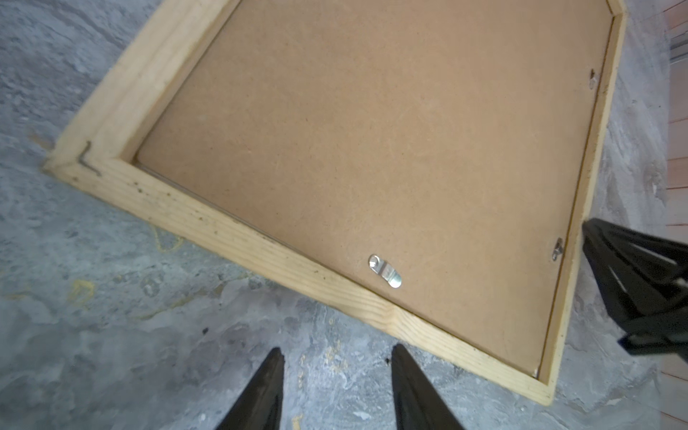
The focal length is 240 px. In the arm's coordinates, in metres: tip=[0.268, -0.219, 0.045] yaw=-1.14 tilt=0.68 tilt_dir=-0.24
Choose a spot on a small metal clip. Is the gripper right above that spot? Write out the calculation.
Small metal clip: pixel (385, 271)
Spot straight below the gripper: (303, 329)
Offset right in the picture ≈ 0.046 m
Offset up in the picture ≈ 0.026 m
Picture right, in the arm's axes = (cos(yaw), sin(yaw)) = (cos(-1.14), sin(-1.14)) = (0.418, -0.909)
Picture up, in the arm's axes = (-sin(yaw), cos(yaw)) = (0.909, 0.418)
Move = offset right × picture right + offset up × picture up = 0.046 × (0.418, -0.909) + 0.026 × (0.909, 0.418) = (0.043, -0.031) m
New position = tip + move = (0.268, -0.219) + (0.043, -0.031) = (0.311, -0.250) m
Distance to move = √(0.043² + (-0.031)²) = 0.053 m
Lined up (within 0.02 m)? 0.053 ≥ 0.02, so no
